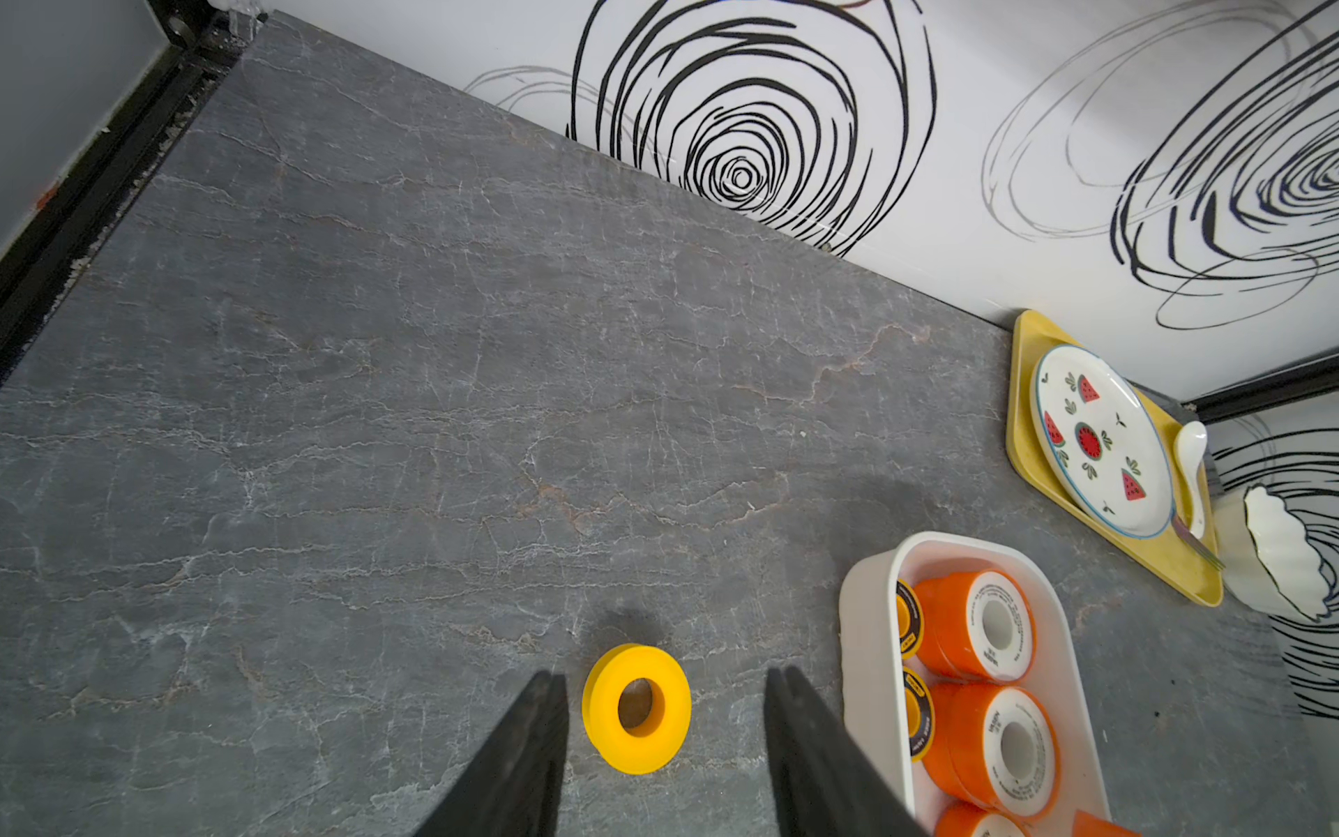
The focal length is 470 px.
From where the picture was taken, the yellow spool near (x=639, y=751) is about 248 millimeters away.
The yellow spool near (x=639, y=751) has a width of 61 millimeters.
